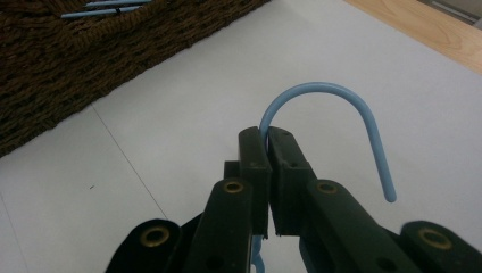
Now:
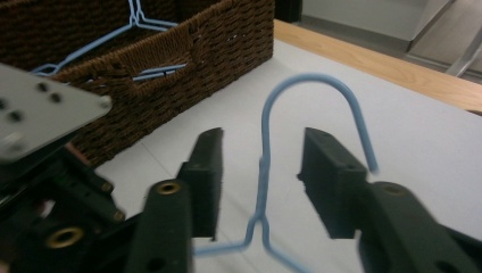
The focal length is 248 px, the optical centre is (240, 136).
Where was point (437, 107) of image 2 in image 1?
out of view
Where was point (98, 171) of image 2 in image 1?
[33, 144]
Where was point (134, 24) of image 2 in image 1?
out of view
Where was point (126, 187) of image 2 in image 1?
[69, 170]
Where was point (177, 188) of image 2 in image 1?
on the gripper
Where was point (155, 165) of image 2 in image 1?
[108, 142]
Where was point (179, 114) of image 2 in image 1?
[145, 70]
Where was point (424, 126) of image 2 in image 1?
[467, 119]
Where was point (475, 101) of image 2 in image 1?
out of view
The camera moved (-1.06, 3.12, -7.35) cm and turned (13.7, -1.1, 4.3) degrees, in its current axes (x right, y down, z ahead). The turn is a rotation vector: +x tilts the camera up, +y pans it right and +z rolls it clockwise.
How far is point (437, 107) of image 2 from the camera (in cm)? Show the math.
Same point in image 1: out of view, so can't triangulate
Depth ≈ 29.8 cm
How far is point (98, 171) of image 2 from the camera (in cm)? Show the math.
Same point in image 1: (33, 144)
Lens distortion: small
Without the rotation = (33, 144) rotated by (-13.7, 1.1, -4.3) degrees = (35, 220)
Shift in x = 35 - 98 = -63 px
Pixels from centre = 35 - 240 = -205 px
Depth = (focal length * move right - pixels from centre * move ahead) / shift = (248 * (-1.06) - (-205) * (-7.35)) / (-63) = (-262.88 - 1506.75) / (-63) = -1769.63 / (-63) = 28.1 cm
